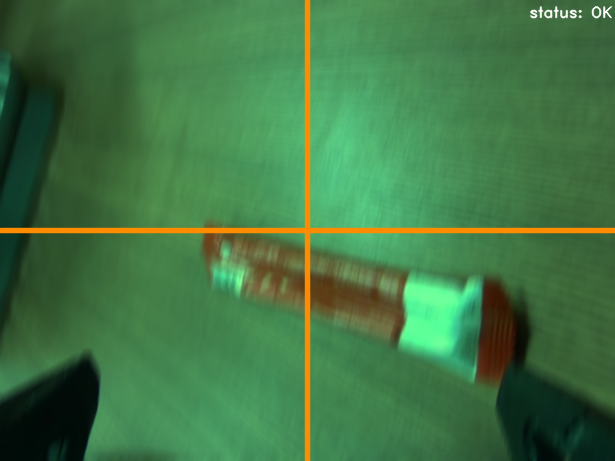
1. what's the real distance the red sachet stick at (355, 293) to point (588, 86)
Close to 100 mm.
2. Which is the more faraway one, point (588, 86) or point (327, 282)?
Point (327, 282) is deeper.
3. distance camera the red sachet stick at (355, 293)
It's 152 mm away.
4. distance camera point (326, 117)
It's roughly 194 mm from the lens.
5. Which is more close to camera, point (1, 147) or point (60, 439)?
Point (60, 439).
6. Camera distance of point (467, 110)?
Maybe 153 mm.
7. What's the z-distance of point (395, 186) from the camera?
The depth is 166 mm.
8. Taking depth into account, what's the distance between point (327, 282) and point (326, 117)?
Close to 80 mm.
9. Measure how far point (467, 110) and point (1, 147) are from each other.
That's roughly 434 mm.
